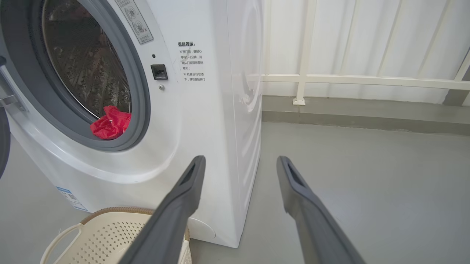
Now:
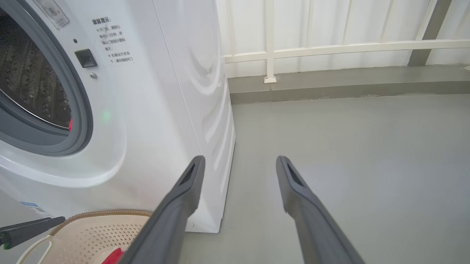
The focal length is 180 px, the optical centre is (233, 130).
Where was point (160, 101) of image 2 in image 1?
[218, 118]
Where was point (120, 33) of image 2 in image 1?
[200, 56]
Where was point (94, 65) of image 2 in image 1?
[165, 78]
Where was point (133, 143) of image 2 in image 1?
[182, 150]
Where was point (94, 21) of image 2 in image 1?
[179, 43]
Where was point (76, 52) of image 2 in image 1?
[152, 66]
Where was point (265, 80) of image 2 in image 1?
[294, 102]
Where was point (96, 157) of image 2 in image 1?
[141, 157]
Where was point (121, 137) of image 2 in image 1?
[170, 143]
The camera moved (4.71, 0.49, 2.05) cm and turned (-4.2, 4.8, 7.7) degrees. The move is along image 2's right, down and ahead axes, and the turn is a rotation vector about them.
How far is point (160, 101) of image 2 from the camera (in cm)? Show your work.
In image 1: (218, 118)
Lens distortion: small
With the camera's turn undone = (218, 118) rotated by (4.2, -4.8, -7.7) degrees = (200, 108)
Parallax in x = 200 - 160 = 40 px
Pixels from centre = 200 - 233 = -33 px
Depth = (focal length * move right - pixels from centre * move ahead) / parallax = (180 * 4.71 - (-33) * 2.05) / 40 = (847.8 - (-67.65)) / 40 = 915.45 / 40 = 22.9 cm
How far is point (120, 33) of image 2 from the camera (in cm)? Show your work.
In image 1: (200, 56)
Lens distortion: small
With the camera's turn undone = (200, 56) rotated by (4.2, -4.8, -7.7) degrees = (172, 45)
Parallax in x = 172 - 120 = 52 px
Pixels from centre = 172 - 233 = -61 px
Depth = (focal length * move right - pixels from centre * move ahead) / parallax = (180 * 4.71 - (-61) * 2.05) / 52 = (847.8 - (-125.05)) / 52 = 972.85 / 52 = 18.7 cm
